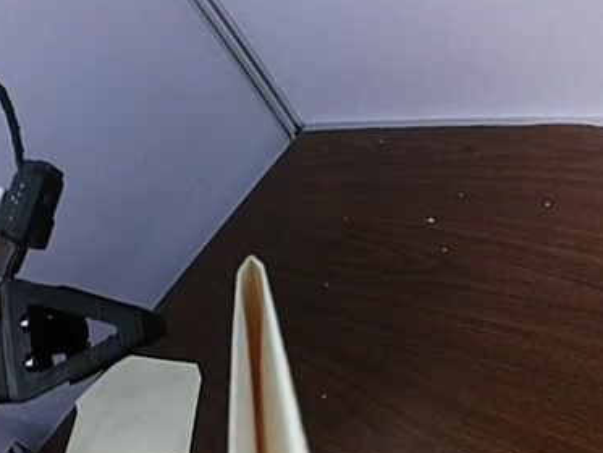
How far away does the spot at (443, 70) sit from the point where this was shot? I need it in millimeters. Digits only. 708
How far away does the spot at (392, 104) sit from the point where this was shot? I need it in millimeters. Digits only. 817
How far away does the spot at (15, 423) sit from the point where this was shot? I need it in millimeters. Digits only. 702
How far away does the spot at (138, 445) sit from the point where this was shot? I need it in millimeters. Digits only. 590
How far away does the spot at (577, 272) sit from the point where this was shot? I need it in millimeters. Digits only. 467
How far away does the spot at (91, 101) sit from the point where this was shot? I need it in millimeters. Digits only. 754
